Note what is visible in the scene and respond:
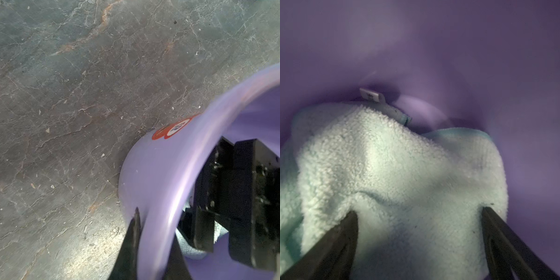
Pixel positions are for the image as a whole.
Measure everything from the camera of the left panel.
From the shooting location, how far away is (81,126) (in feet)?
0.790

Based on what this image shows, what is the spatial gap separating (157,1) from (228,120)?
31.4 cm

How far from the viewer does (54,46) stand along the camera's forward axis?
0.785 feet

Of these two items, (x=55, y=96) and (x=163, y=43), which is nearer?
(x=55, y=96)

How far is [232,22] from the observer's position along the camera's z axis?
342mm

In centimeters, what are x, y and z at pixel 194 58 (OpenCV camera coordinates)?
(10.1, -14.1, 30.5)

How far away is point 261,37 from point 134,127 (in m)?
0.360

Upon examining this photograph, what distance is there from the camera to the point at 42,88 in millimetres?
231

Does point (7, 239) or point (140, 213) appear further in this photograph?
point (7, 239)

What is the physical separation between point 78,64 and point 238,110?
23.6cm

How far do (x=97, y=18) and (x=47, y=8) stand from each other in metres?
0.067

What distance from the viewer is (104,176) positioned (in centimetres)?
24.4

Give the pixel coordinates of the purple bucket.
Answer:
(154, 166)

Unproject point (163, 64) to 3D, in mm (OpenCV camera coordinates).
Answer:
(42, -122, 286)

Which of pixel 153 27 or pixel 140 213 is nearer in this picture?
pixel 140 213

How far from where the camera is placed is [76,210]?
0.758ft

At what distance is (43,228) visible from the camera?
0.718 ft

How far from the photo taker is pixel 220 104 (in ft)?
0.238
